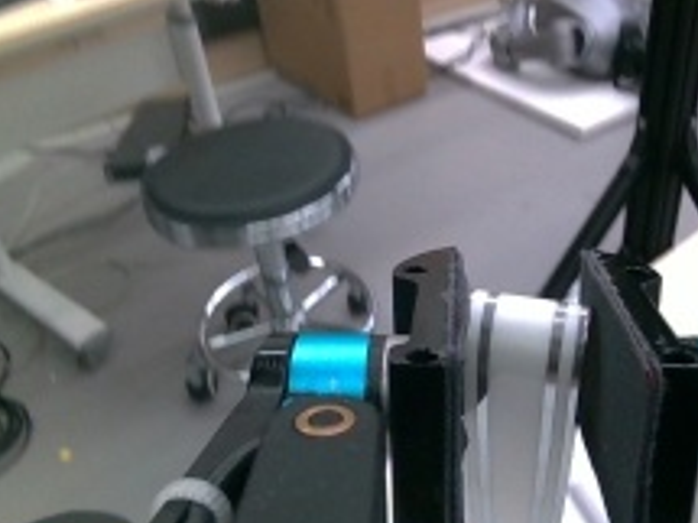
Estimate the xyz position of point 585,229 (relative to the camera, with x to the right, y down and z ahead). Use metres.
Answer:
(0.457, -0.063, 1.311)

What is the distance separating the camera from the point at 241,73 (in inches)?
98.27

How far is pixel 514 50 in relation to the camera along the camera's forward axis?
2.223m

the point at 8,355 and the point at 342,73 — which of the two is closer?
the point at 8,355

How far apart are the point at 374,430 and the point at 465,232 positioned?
5.237 ft

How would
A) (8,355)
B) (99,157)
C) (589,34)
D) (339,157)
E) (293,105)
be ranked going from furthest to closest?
(293,105)
(99,157)
(589,34)
(8,355)
(339,157)

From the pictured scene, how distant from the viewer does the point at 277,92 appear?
2.405m

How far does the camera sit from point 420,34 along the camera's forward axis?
213.4cm

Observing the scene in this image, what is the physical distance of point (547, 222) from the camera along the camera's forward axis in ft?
5.310

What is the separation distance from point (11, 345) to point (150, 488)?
0.533m

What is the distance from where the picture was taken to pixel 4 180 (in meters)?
2.127

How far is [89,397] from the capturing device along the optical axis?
4.534 ft

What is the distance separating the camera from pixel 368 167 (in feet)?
6.341

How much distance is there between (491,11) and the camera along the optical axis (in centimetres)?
278.1

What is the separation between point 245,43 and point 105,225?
2.978 feet

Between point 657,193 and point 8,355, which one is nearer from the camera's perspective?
point 657,193

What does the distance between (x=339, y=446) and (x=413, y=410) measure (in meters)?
0.015

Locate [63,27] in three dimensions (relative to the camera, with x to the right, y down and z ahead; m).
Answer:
(-0.417, -0.347, 1.125)

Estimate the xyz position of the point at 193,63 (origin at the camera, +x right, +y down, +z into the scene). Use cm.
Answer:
(-35.7, -46.5, 173.6)

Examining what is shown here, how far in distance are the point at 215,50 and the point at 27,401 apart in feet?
4.578

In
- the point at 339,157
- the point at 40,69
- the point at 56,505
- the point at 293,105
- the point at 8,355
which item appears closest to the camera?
the point at 339,157

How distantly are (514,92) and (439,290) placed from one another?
213.8 centimetres
